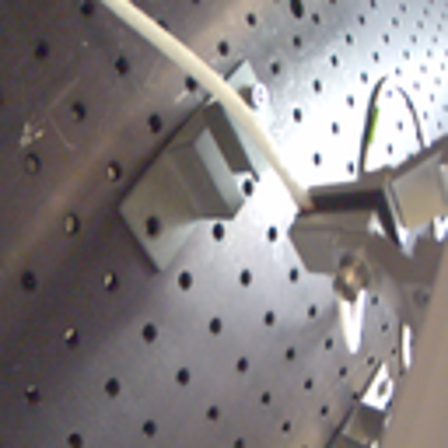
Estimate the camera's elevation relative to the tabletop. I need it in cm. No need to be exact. 15 cm
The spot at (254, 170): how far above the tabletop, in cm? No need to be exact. 3 cm
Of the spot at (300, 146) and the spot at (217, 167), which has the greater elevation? the spot at (217, 167)
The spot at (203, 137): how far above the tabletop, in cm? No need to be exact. 3 cm
